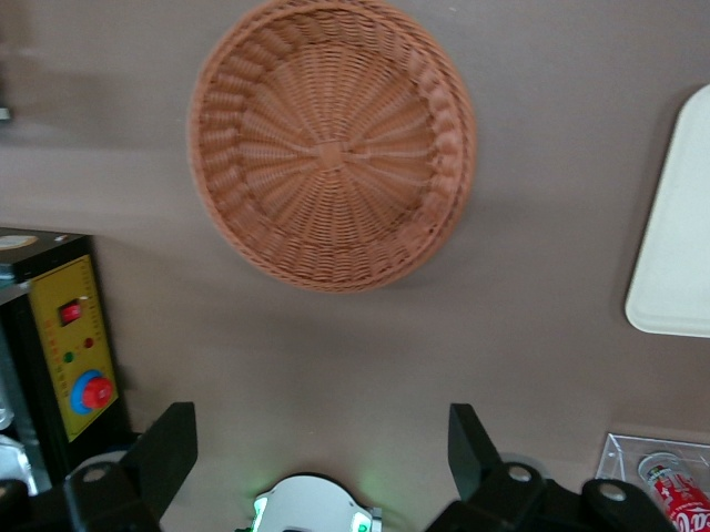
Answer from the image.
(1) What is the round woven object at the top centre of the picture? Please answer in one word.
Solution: Basket
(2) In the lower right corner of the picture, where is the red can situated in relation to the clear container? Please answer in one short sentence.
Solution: The red can is inside the clear container.
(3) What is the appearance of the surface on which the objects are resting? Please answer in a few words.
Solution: A plain, smooth grey surface
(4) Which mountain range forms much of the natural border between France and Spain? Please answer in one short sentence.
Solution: The Pyrenees form much of the natural border between France and Spain.
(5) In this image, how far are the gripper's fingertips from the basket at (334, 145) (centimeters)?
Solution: Approx. 35.7 cm.
